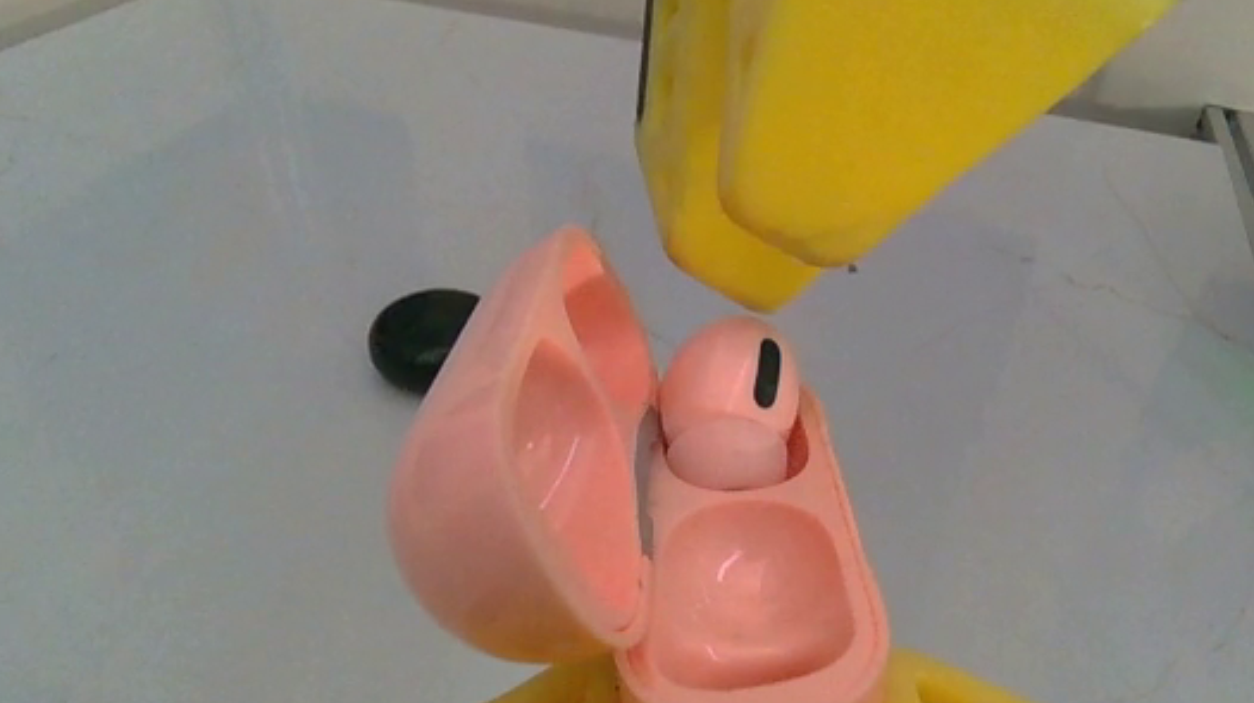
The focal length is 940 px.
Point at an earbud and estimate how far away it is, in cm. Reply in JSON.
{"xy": [730, 392], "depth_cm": 9.6}
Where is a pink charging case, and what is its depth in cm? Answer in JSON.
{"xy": [747, 625], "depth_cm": 7.8}
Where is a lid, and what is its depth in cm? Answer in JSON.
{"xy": [513, 494], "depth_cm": 5.9}
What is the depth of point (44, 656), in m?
0.248
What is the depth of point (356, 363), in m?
0.350
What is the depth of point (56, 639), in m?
0.252
